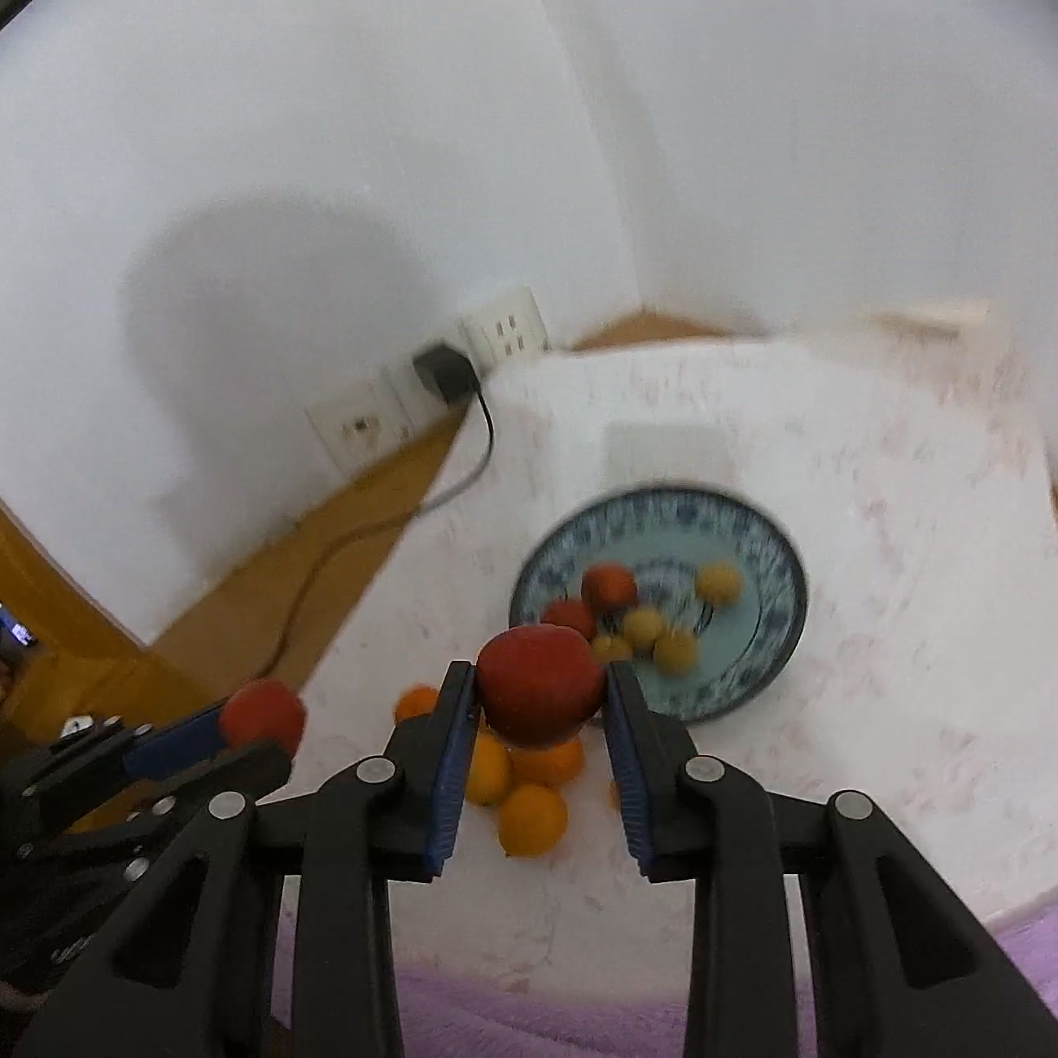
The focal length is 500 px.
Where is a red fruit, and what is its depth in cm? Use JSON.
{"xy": [540, 681], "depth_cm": 11.1}
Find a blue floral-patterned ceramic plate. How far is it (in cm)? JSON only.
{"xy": [662, 531], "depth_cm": 33.1}
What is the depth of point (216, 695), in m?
0.365
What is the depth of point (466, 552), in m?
0.383
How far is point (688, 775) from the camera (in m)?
0.076
